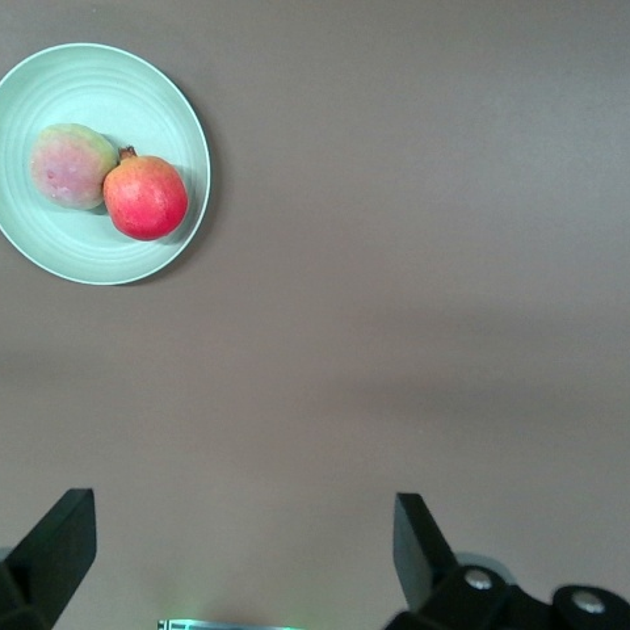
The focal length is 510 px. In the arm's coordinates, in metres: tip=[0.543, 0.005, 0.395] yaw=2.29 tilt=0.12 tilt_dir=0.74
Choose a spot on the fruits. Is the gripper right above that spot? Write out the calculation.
Fruits: pixel (146, 198)
Where the gripper would land: (268, 287)
Offset right in the picture ≈ -0.106 m
Offset up in the picture ≈ 0.096 m
Picture right, in the arm's axes = (cos(yaw), sin(yaw)) = (cos(2.29), sin(2.29)) = (-0.659, 0.752)
Picture up, in the arm's axes = (-sin(yaw), cos(yaw)) = (-0.752, -0.659)
Move = offset right · picture right + offset up · picture up = -0.106 · (-0.659, 0.752) + 0.096 · (-0.752, -0.659) = (-0.002, -0.143) m
Goal = tip + move = (0.543, 0.005) + (-0.002, -0.143) = (0.541, -0.138) m
Distance to move = √((-0.002)² + (-0.143)²) = 0.143 m
Lined up (within 0.02 m)? 0.143 ≥ 0.02, so no
